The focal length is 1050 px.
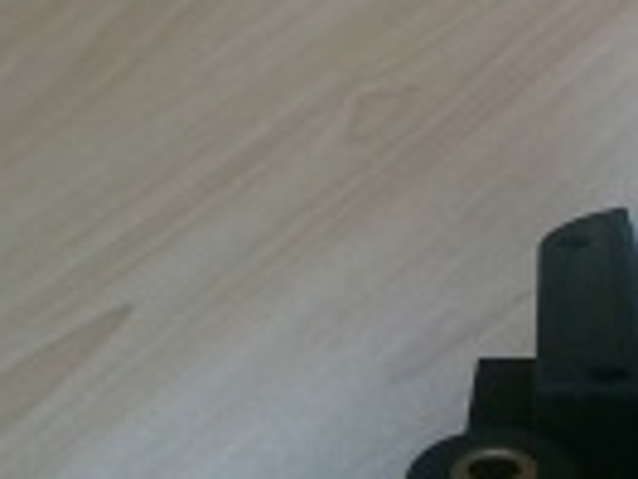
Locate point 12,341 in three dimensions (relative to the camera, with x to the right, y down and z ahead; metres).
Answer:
(-0.067, 0.023, 0.258)

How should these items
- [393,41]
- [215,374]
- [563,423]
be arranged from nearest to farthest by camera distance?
[563,423], [215,374], [393,41]

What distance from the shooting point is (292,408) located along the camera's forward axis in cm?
23.3

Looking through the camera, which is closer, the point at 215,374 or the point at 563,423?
the point at 563,423

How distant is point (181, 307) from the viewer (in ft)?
0.823

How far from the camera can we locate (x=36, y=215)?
0.895 ft

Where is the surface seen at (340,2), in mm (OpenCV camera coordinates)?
(7, -63, 281)

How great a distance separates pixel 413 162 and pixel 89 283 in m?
0.080

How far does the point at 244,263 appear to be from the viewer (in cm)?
25.2

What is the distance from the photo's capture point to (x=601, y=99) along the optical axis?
0.815 feet

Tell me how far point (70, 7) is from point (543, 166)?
0.139m

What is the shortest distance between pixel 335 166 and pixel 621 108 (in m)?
0.070

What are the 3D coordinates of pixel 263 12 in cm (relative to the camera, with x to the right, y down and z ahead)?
(-1.3, -6.0, 28.6)

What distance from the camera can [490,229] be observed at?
0.240 meters

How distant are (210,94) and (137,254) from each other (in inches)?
1.80

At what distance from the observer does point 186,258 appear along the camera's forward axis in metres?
0.256

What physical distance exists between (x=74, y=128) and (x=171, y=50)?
31mm

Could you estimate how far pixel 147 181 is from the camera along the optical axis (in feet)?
0.885

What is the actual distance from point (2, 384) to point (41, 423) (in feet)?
0.046

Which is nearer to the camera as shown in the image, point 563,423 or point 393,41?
point 563,423

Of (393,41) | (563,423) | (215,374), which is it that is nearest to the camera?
(563,423)

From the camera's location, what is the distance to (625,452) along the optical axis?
0.073m
